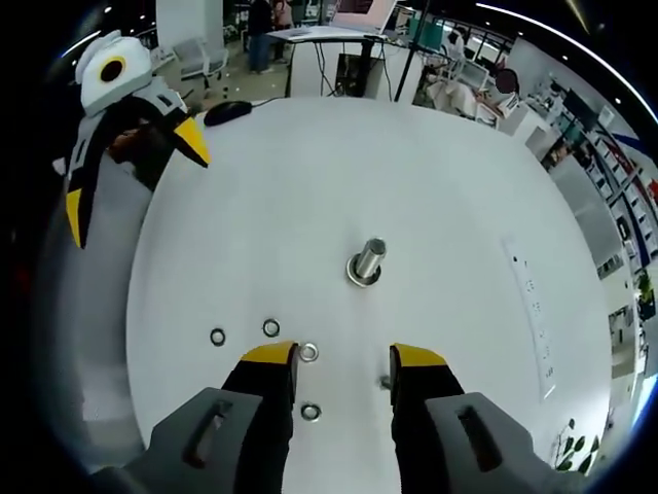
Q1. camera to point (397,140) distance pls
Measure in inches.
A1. 14.4 in

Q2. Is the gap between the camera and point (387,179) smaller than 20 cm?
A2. no

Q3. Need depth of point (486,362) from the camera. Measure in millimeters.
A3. 194 mm

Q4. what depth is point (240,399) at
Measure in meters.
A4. 0.058 m

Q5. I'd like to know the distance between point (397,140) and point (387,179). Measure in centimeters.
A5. 12.5 cm

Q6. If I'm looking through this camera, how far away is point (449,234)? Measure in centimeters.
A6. 27.4 cm

